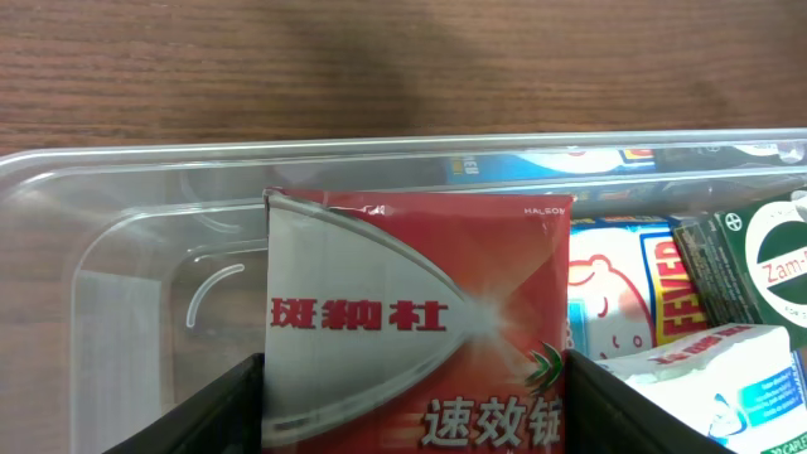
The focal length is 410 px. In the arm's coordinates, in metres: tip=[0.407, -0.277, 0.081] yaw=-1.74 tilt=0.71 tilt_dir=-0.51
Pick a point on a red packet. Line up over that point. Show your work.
Red packet: at (416, 314)
Spot straight below the gripper: (402, 372)
Gap right in the picture ≈ -0.002 m
Gap up in the picture ≈ 0.014 m
Picture right, in the arm's axes = (cos(yaw), sin(yaw)) = (cos(-1.74), sin(-1.74)) = (-0.168, -0.986)
Picture up, in the arm's axes = (-sin(yaw), cos(yaw)) = (0.986, -0.168)
Move = gap right × picture right + gap up × picture up = -0.002 × (-0.168, -0.986) + 0.014 × (0.986, -0.168) = (0.014, 0.000) m
Target = tip + move = (0.407, -0.277) + (0.014, 0.000) = (0.421, -0.277) m
Length of the move = √(0.014² + 0.000²) = 0.014 m
Lined up before moving (within 0.02 m)? 0.014 < 0.02, so yes
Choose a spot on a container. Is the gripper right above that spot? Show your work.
Container: at (153, 341)
Spot straight below the gripper: (402, 372)
Gap right in the picture ≈ -0.076 m
Gap up in the picture ≈ 0.002 m
Picture right, in the arm's axes = (cos(yaw), sin(yaw)) = (cos(-1.74), sin(-1.74)) = (-0.168, -0.986)
Picture up, in the arm's axes = (-sin(yaw), cos(yaw)) = (0.986, -0.168)
Move = gap right × picture right + gap up × picture up = -0.076 × (-0.168, -0.986) + 0.002 × (0.986, -0.168) = (0.015, 0.075) m
Target = tip + move = (0.407, -0.277) + (0.015, 0.075) = (0.422, -0.202) m
Length of the move = √(0.015² + 0.075²) = 0.076 m
Lined up (within 0.02 m)? 0.076 ≥ 0.02, so no
